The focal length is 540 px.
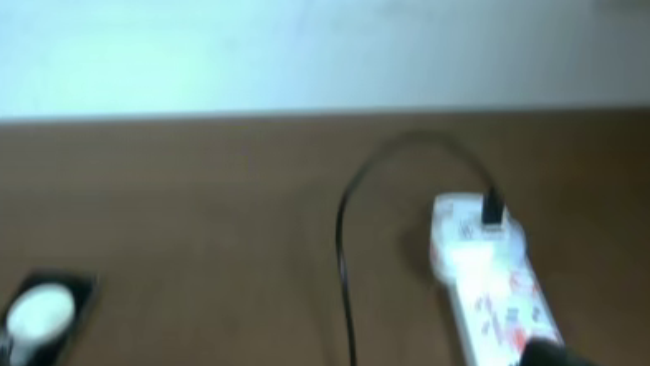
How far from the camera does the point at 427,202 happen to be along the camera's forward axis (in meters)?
0.563

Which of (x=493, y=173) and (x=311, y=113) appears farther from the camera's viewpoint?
(x=311, y=113)

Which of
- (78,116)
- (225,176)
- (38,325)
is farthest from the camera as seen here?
(78,116)

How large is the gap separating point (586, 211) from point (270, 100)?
37.4 cm

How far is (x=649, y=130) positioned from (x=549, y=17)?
0.580 ft

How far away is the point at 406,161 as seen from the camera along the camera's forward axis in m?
0.619

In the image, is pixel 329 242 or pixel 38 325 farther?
pixel 329 242

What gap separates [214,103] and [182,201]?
17.5 cm

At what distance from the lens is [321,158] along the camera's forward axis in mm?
625

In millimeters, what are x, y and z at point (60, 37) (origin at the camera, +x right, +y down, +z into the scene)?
(-325, -179, 620)

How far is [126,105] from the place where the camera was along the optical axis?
68.2cm

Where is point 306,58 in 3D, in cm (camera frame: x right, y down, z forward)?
(-2.4, -15.2, 65.5)

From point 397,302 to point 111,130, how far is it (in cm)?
43.0

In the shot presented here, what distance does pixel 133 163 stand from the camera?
0.616 m

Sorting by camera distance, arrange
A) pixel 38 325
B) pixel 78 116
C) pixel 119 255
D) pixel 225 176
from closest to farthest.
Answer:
pixel 38 325, pixel 119 255, pixel 225 176, pixel 78 116

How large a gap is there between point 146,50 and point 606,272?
538 mm

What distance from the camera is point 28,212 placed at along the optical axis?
21.50 inches

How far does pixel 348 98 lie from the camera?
2.261 ft

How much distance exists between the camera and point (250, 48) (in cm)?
64.4

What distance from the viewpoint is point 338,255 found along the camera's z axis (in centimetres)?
50.3

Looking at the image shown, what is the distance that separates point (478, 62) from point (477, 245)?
0.306m

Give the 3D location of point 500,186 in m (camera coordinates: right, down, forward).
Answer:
(0.180, 0.003, 0.584)

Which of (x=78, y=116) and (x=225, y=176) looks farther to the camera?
(x=78, y=116)
